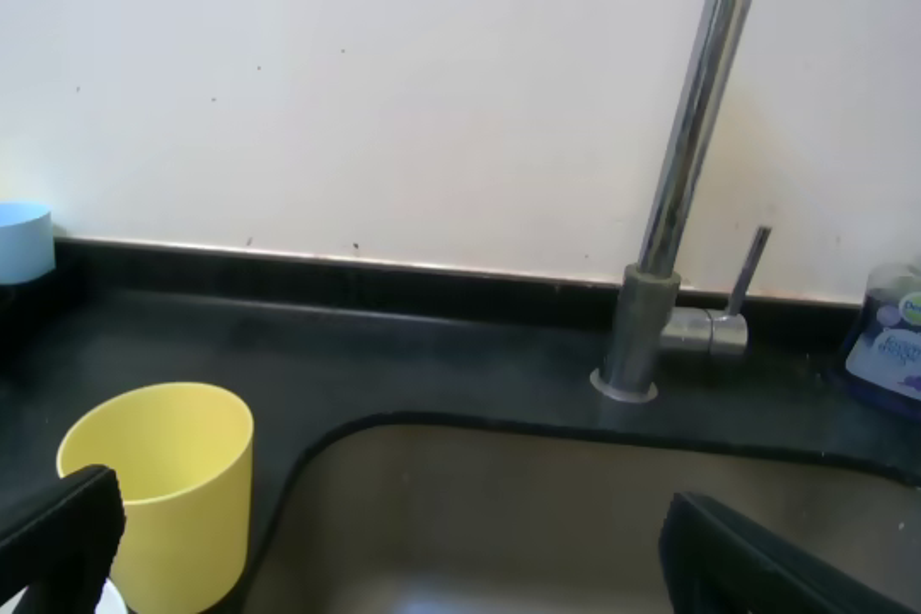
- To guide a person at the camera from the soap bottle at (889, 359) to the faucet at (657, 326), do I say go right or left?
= left
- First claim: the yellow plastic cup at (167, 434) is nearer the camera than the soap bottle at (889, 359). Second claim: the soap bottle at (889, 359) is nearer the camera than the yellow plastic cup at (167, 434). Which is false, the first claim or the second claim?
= the second claim
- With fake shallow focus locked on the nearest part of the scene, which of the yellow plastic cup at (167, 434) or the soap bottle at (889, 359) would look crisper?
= the yellow plastic cup
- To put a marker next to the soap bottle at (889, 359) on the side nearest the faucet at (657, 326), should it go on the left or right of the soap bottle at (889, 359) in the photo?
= left
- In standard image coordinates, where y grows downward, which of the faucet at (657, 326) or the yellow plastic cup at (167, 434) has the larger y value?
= the yellow plastic cup
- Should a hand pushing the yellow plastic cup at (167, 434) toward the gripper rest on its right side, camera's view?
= no
